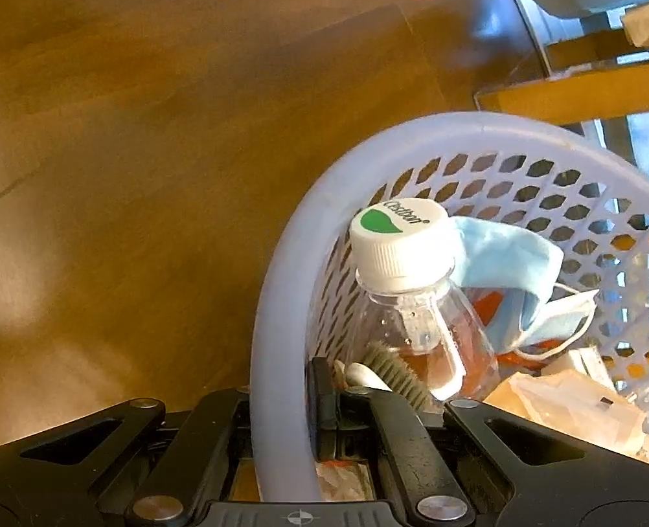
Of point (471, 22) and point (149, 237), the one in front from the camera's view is point (149, 237).
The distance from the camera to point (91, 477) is 56 mm.
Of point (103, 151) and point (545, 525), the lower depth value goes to point (545, 525).
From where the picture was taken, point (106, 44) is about 181 mm away.
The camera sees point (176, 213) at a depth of 203 mm.
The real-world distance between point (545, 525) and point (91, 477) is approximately 60 mm.
